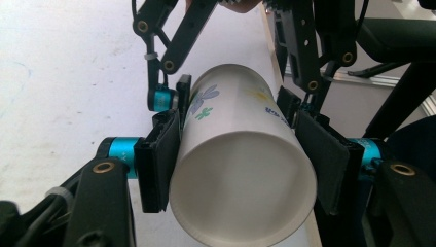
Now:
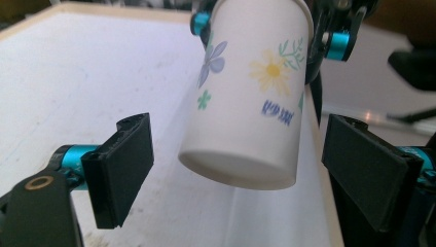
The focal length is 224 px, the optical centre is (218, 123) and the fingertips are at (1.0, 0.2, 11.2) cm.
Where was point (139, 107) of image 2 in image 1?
[101, 106]
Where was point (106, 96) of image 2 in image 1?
[59, 96]
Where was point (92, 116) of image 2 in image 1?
[46, 124]
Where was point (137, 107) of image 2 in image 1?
[98, 106]
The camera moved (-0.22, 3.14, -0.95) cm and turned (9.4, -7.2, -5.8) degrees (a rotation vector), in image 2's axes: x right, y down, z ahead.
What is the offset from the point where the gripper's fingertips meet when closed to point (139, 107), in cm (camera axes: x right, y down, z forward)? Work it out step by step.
In image 1: (101, 106)
Lens distortion: small
Corrected for the turn = (101, 106) rotated by (-9.4, 7.2, 5.8) degrees = (135, 133)
Shift in y = 133 − 107 = 26 px
Pixels from centre = 133 − 123 = 10 px
Depth = (focal length × move down − pixels from centre × move ahead) / shift = (224 × 3.14 − 10 × (-0.95)) / 26 = (703.36 − (-9.5)) / 26 = 712.86 / 26 = 27.4 cm
Right of the camera = (x − centre x) × depth / focal length = (139 − 218) × 27.4 / 224 = -9.7 cm
Down from the camera = (y − centre y) × depth / focal length = (107 − 123) × 27.4 / 224 = -2.0 cm
Offset = (right, down, depth) − fingertips = (-9.7, -2.0, 27.4) − (1.0, 0.2, 11.2) = (-10.7, -2.2, 16.2) cm
Would the fingertips close on that exact spot? no
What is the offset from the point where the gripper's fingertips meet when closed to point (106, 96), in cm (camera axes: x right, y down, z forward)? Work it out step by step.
In image 1: (59, 96)
Lens distortion: small
Corrected for the turn = (59, 96) rotated by (-9.4, 7.2, 5.8) degrees = (101, 120)
Shift in y = 120 − 96 = 24 px
Pixels from centre = 120 − 123 = -3 px
Depth = (focal length × move down − pixels from centre × move ahead) / shift = (224 × 3.14 − (-3) × (-0.95)) / 24 = (703.36 − 2.85) / 24 = 700.51 / 24 = 29.2 cm
Right of the camera = (x − centre x) × depth / focal length = (106 − 218) × 29.2 / 224 = -14.6 cm
Down from the camera = (y − centre y) × depth / focal length = (96 − 123) × 29.2 / 224 = -3.5 cm
Offset = (right, down, depth) − fingertips = (-14.6, -3.5, 29.2) − (1.0, 0.2, 11.2) = (-15.6, -3.7, 18.0) cm
Would the fingertips close on that exact spot? no
